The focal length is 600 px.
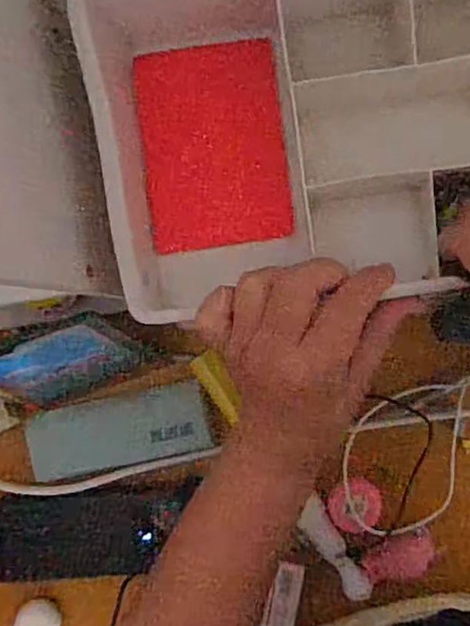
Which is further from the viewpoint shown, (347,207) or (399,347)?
(399,347)

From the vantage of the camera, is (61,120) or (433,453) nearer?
(61,120)

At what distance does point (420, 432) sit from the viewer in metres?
0.505

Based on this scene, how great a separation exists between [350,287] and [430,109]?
114 mm

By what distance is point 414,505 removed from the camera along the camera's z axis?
1.643 feet

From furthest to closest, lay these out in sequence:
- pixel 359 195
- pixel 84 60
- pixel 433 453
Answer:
pixel 433 453
pixel 359 195
pixel 84 60

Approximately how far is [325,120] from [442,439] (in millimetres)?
310

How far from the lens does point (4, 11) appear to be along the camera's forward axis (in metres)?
0.292

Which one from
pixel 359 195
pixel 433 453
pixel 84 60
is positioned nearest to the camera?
pixel 84 60

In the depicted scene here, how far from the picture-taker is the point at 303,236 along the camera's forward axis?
0.331 m

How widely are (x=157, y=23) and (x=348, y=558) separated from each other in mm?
432

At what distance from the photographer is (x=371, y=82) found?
312 millimetres

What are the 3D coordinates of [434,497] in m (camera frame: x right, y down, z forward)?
(0.175, 0.160, 0.499)

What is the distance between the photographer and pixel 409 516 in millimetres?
500

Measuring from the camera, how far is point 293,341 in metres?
0.288

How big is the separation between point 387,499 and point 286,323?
11.25 inches

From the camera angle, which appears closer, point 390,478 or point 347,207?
point 347,207

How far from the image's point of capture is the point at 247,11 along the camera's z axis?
0.317 meters

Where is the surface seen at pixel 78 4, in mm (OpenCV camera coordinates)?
(-70, -143, 286)

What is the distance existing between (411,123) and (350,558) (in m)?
0.366

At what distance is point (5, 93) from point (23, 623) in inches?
18.00

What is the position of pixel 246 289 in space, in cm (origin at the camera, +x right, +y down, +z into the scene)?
(0.7, -1.1, 29.4)

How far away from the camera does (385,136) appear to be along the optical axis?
1.070ft
